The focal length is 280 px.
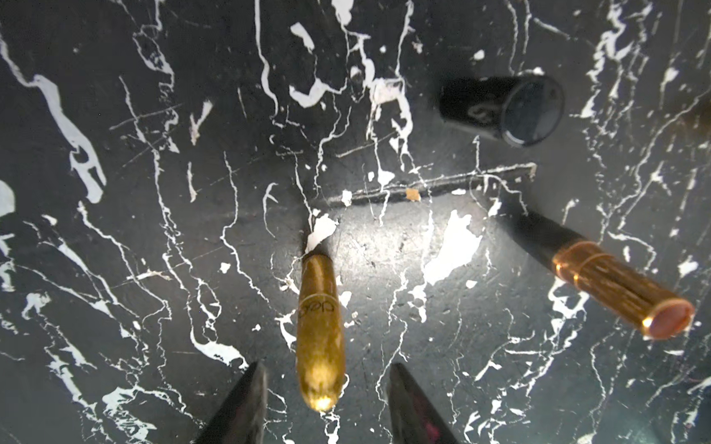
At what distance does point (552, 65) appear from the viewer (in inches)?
5.15

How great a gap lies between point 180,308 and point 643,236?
266 millimetres

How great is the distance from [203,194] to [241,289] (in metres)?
0.054

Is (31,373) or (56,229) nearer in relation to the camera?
(56,229)

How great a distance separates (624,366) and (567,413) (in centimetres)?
5.3

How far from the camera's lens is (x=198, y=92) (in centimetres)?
11.4

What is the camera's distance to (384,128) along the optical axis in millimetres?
131

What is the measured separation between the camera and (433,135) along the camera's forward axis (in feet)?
0.444

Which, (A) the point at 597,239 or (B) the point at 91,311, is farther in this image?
(A) the point at 597,239

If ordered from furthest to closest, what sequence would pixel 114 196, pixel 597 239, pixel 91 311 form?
pixel 597 239
pixel 91 311
pixel 114 196

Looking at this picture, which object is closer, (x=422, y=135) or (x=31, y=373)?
(x=422, y=135)

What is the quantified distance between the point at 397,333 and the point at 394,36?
5.98 inches

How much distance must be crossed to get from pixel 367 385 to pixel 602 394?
0.590 ft

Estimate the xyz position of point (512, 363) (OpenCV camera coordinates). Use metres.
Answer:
(0.106, 0.091, 0.203)

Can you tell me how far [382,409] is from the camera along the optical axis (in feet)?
0.677

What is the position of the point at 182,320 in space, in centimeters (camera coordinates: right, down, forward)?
(-10.2, 5.5, 15.6)

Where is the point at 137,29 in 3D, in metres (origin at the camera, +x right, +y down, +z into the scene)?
(-0.086, -0.071, 0.103)

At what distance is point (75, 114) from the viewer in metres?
0.110

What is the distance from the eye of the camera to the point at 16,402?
0.164 m

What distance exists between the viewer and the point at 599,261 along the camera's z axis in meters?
0.123

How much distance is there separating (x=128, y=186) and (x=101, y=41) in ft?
0.186

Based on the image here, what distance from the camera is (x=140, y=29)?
0.338 ft

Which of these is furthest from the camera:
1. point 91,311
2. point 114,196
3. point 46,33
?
point 91,311
